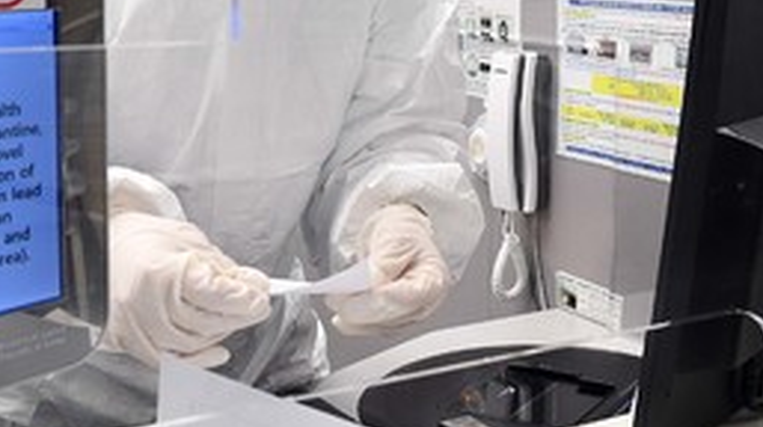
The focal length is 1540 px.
the wall-mounted telephone handset depth (from camera) = 1564 mm.
the wall-mounted telephone handset at (x=515, y=131) → the point at (x=57, y=16) length = 950 mm.
closest to lens, the point at (x=592, y=164) or the point at (x=57, y=16) = The point at (x=57, y=16).
